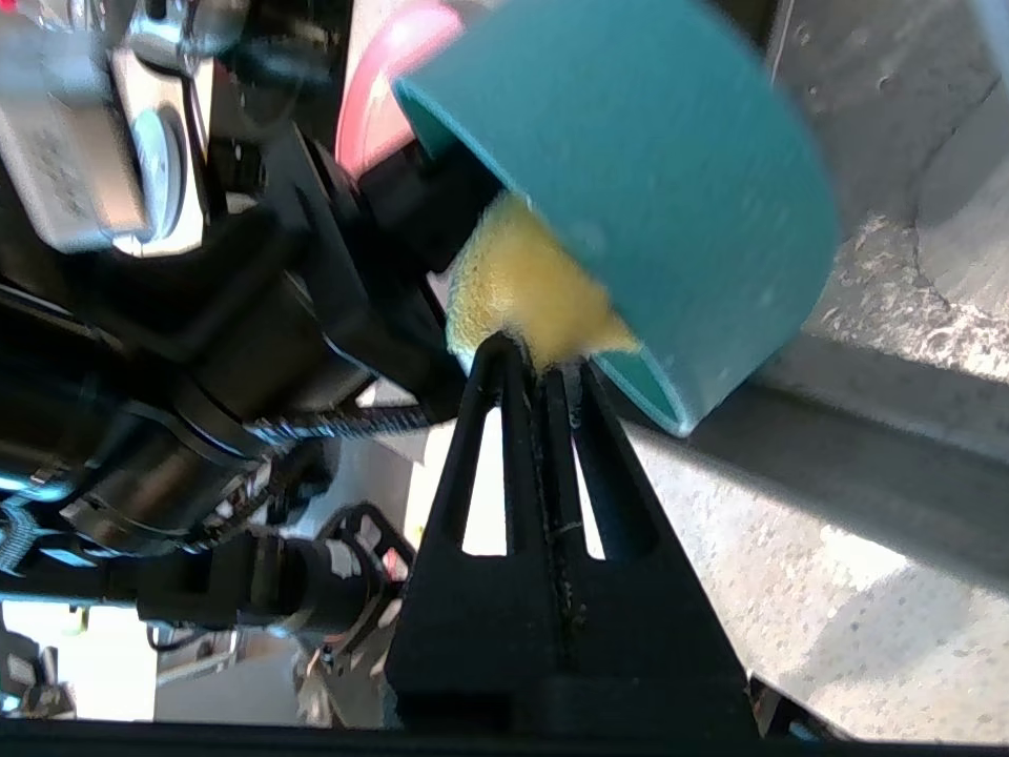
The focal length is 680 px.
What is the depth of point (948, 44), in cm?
44.6
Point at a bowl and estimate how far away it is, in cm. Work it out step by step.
Pixel: (663, 179)
Edge pixels: (561, 241), (767, 75)
Apparent size = √((767 - 561)² + (241 - 75)²) = 265 px
Physical size ≈ 5.0 cm
Depth = focal length · physical size / apparent size = 680 · 5.0 / 265 = 12.8 cm
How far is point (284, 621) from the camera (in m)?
0.56
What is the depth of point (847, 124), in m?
0.50
